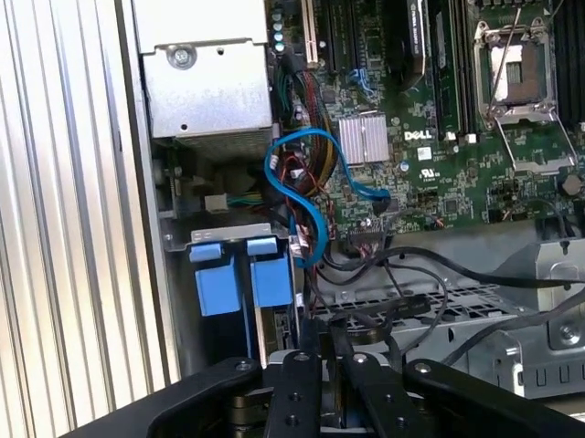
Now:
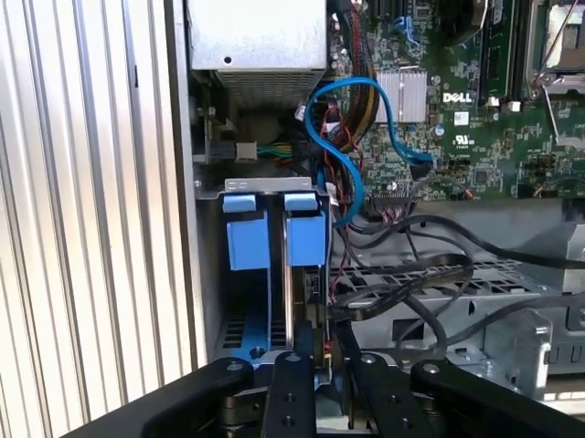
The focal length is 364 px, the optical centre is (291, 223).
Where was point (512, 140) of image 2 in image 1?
[475, 169]
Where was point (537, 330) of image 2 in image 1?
[508, 352]
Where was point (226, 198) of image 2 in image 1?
[193, 248]
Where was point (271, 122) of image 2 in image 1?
[244, 173]
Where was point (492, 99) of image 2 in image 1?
[448, 133]
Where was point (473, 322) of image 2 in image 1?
[454, 349]
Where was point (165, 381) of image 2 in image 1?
hidden
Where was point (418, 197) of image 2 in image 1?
[393, 230]
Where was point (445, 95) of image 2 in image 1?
[406, 134]
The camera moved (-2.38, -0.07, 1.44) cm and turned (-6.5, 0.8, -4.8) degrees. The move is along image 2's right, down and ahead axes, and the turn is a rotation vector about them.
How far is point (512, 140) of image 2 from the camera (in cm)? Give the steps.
Same point in image 1: (475, 169)
Lens distortion: small
With the camera's turn undone = (475, 169) rotated by (6.5, -0.8, 4.8) degrees = (478, 142)
Shift in x = 478 - 512 = -34 px
Pixels from centre = 478 - 291 = 187 px
Depth = (focal length × move right - pixels from centre × move ahead) / shift = (364 × (-2.38) - 187 × 1.44) / (-34) = (-866.32 - 269.28) / (-34) = -1135.6 / (-34) = 33.4 cm
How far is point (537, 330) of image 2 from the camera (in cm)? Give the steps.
Same point in image 1: (508, 352)
Lens distortion: small
With the camera's turn undone = (508, 352) rotated by (6.5, -0.8, 4.8) degrees = (484, 323)
Shift in x = 484 - 537 = -53 px
Pixels from centre = 484 - 291 = 193 px
Depth = (focal length × move right - pixels from centre × move ahead) / shift = (364 × (-2.38) - 193 × 1.44) / (-53) = (-866.32 - 277.92) / (-53) = -1144.24 / (-53) = 21.6 cm
